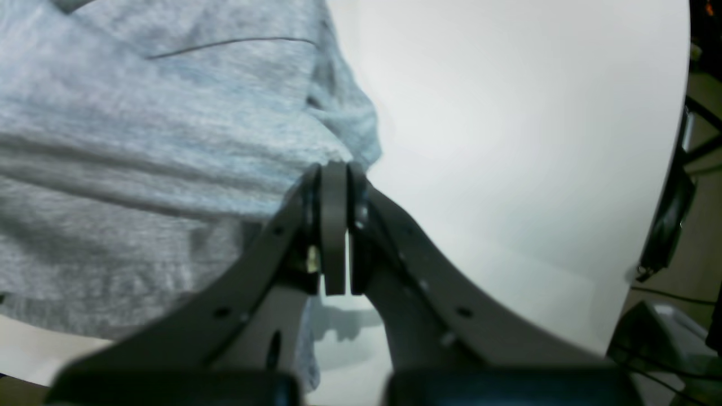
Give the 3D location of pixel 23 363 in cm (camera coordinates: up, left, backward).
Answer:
(-8.9, 18.7, -16.7)

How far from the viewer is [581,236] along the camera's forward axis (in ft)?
0.979

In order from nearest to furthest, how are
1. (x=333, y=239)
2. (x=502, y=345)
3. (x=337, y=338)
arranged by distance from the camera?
(x=502, y=345) → (x=333, y=239) → (x=337, y=338)

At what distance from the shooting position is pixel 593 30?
0.266 meters

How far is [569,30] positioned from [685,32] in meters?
0.167

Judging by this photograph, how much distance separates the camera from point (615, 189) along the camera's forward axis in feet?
0.999

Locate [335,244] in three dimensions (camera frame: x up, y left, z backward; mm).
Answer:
(-12, 8, -93)

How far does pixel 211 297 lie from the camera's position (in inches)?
2.48

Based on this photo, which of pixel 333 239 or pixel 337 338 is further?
pixel 337 338

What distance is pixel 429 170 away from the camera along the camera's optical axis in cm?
23.5

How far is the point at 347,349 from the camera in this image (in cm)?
23.6

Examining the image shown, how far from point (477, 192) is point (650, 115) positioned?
21.7 centimetres

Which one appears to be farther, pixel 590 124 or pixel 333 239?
pixel 590 124

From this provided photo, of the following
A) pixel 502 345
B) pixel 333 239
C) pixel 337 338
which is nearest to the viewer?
pixel 502 345

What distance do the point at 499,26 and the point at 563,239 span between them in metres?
0.198

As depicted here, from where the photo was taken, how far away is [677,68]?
1.020 ft

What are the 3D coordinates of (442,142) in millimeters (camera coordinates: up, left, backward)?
(46, -62, -235)

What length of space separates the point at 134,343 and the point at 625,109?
396 mm

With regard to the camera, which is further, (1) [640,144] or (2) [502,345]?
(1) [640,144]

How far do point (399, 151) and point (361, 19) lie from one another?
9.1cm

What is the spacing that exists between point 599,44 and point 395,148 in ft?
0.712

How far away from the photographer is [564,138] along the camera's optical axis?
0.896ft

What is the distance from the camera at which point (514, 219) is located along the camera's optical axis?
26.8 cm
